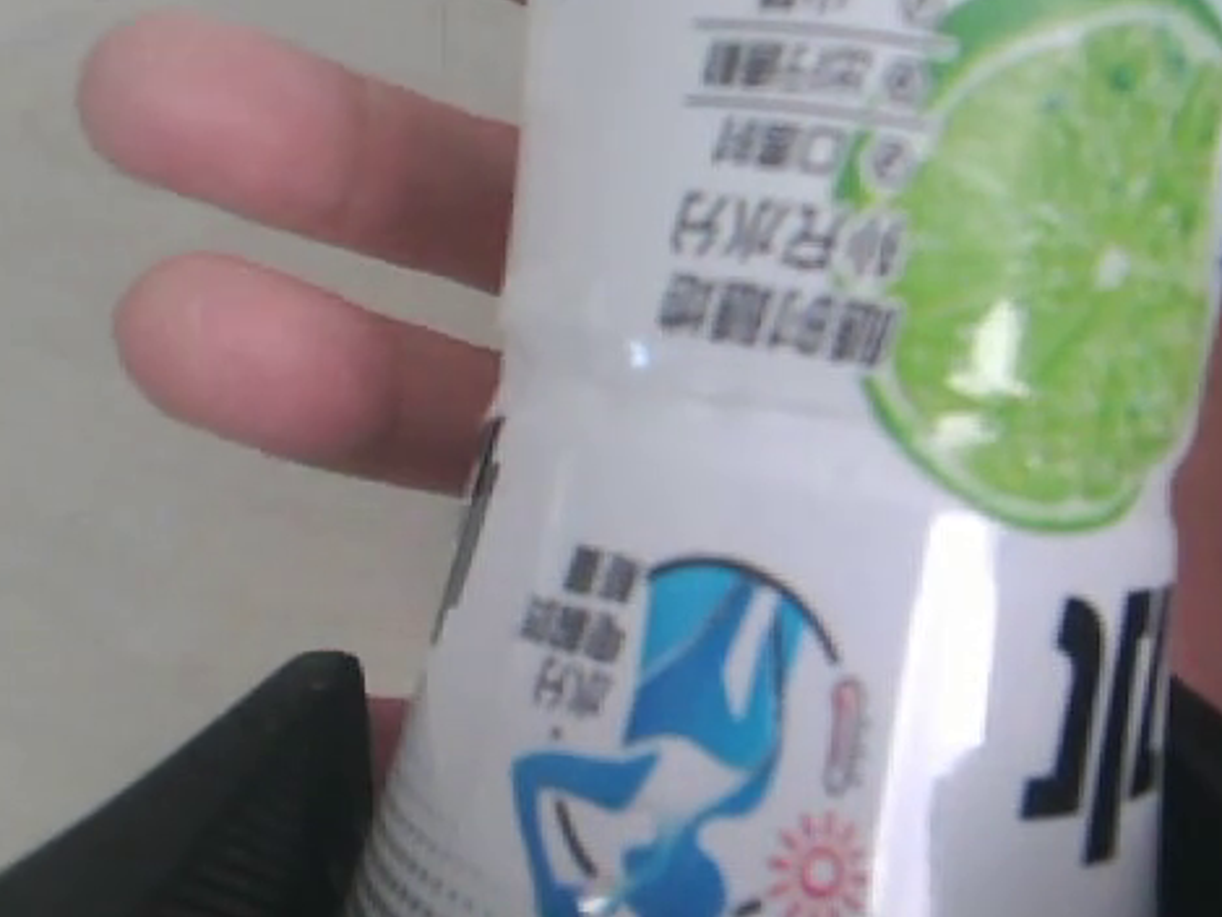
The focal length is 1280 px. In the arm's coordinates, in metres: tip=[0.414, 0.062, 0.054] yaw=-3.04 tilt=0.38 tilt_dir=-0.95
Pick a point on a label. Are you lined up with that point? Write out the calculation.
Label: at (850, 472)
Spot straight below the gripper: (799, 591)
Gap right in the picture ≈ 0.016 m
Gap up in the picture ≈ 0.029 m
Picture right, in the arm's axes = (cos(yaw), sin(yaw)) = (cos(-3.04), sin(-3.04)) = (-0.995, -0.101)
Picture up, in the arm's axes = (-sin(yaw), cos(yaw)) = (0.101, -0.995)
Move = gap right · picture right + gap up · picture up = 0.016 · (-0.995, -0.101) + 0.029 · (0.101, -0.995) = (-0.013, -0.030) m
Goal = tip + move = (0.414, 0.062) + (-0.013, -0.030) = (0.401, 0.032) m
Distance to move = √((-0.013)² + (-0.030)²) = 0.033 m
Lined up (within 0.02 m)? 0.033 ≥ 0.02, so no
